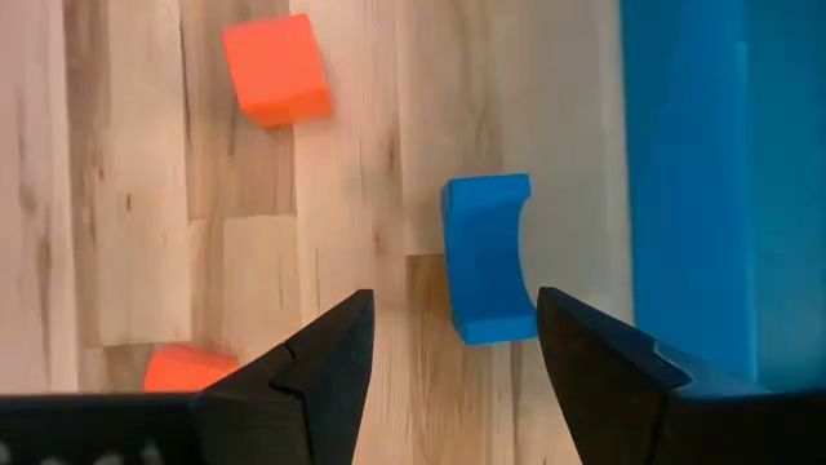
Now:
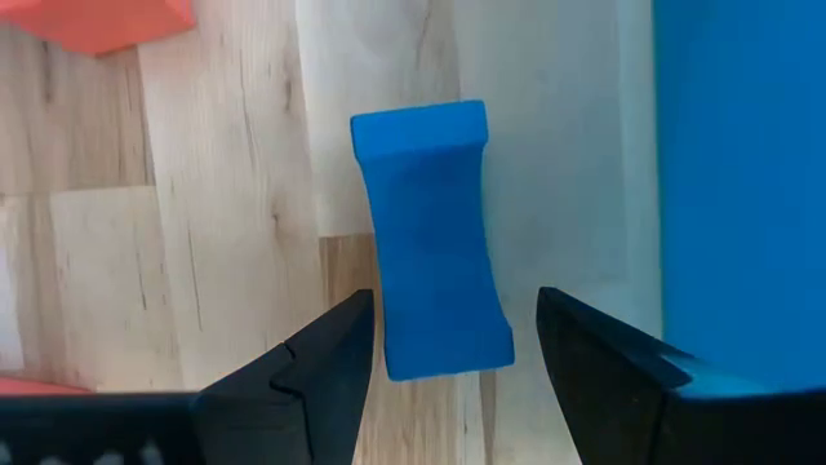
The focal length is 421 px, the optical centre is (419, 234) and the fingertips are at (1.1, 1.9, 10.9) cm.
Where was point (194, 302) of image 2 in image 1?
[316, 297]
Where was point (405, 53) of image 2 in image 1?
[469, 134]
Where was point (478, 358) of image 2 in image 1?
[511, 332]
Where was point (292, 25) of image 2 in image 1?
[397, 114]
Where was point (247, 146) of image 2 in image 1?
[361, 191]
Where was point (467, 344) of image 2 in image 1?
[505, 322]
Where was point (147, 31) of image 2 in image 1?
[302, 115]
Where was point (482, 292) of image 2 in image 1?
[519, 289]
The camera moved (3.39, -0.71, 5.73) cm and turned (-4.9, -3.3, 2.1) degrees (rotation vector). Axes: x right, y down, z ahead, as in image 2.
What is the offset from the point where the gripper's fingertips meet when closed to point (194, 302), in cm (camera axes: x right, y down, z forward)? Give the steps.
In image 1: (316, 297)
Lens distortion: small
Corrected for the turn = (316, 297) rotated by (4.9, 3.3, -2.1) degrees = (344, 263)
Shift in x = 344 − 194 = 150 px
Pixels from centre = 344 − 419 = -75 px
Depth = (focal length × move right − pixels from centre × move ahead) / shift = (421 × 3.39 − (-75) × 5.73) / 150 = (1427.19 − (-429.75)) / 150 = 1856.94 / 150 = 12.4 cm
Right of the camera = (x − centre x) × depth / focal length = (194 − 419) × 12.4 / 421 = -6.6 cm
Down from the camera = (y − centre y) × depth / focal length = (302 − 234) × 12.4 / 421 = 2.0 cm
From the fingertips = (right, down, depth) − fingertips = (-6.6, 2.0, 12.4) − (1.1, 1.9, 10.9) = (-7.7, 0.1, 1.5) cm
Between the fingers? no
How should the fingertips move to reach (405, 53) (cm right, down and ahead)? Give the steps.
In image 1: (469, 134)
Lens distortion: small
Corrected for the turn = (469, 134) rotated by (4.9, 3.3, -2.1) degrees = (491, 92)
Shift in x = 491 − 405 = 86 px
Pixels from centre = 491 − 419 = 72 px
Depth = (focal length × move right − pixels from centre × move ahead) / shift = (421 × 3.39 − 72 × 5.73) / 86 = (1427.19 − 412.56) / 86 = 1014.63 / 86 = 11.8 cm
Right of the camera = (x − centre x) × depth / focal length = (405 − 419) × 11.8 / 421 = -0.4 cm
Down from the camera = (y − centre y) × depth / focal length = (53 − 234) × 11.8 / 421 = -5.1 cm
From the fingertips = (right, down, depth) − fingertips = (-0.4, -5.1, 11.8) − (1.1, 1.9, 10.9) = (-1.5, -7.0, 0.9) cm
Between the fingers? no
